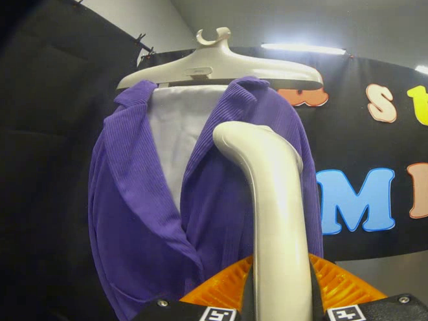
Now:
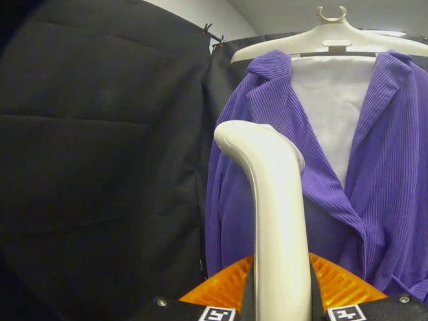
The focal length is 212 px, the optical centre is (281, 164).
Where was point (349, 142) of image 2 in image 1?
[183, 174]
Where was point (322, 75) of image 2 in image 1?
[175, 107]
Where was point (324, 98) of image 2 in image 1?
[172, 131]
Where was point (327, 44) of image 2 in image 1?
[190, 73]
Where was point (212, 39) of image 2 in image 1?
[143, 50]
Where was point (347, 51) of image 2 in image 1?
[209, 79]
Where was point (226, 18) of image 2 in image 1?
[167, 28]
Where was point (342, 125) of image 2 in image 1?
[182, 158]
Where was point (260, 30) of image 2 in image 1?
hidden
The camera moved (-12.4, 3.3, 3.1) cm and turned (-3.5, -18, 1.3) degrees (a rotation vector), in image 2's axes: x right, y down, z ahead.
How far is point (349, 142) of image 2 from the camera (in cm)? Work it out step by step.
Same point in image 1: (183, 174)
Lens distortion: too large to triangulate
Depth ≈ 25.3 cm
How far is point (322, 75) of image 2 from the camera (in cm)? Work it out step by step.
Same point in image 1: (175, 107)
Lens distortion: too large to triangulate
Depth ≈ 27.1 cm
